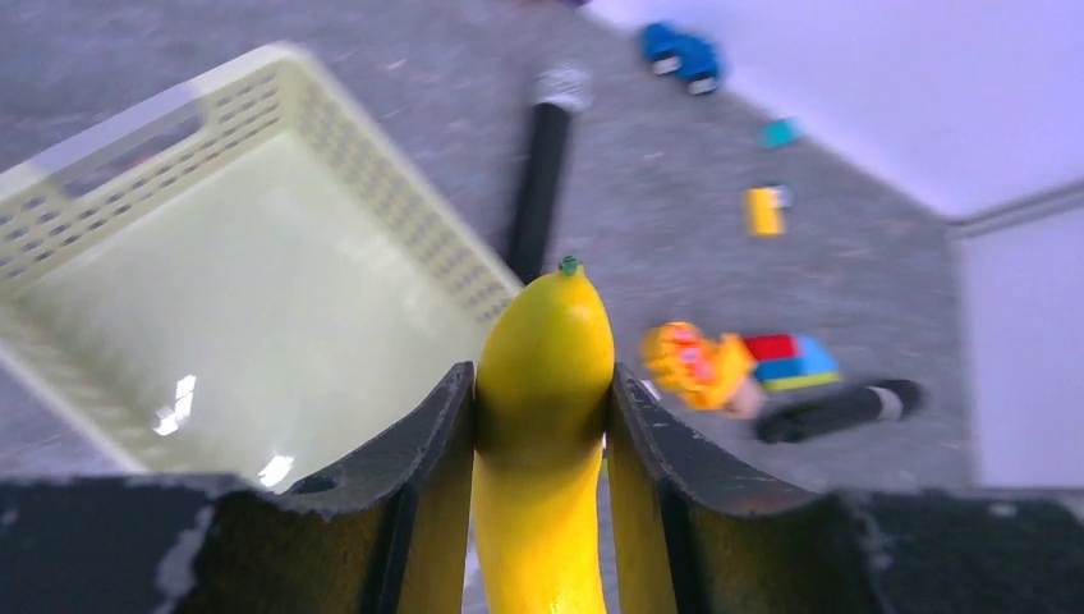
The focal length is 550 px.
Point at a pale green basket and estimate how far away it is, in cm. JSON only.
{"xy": [253, 287], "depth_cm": 35.6}
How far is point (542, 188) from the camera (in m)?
0.440
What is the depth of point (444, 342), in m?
0.408
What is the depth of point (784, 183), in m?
0.637
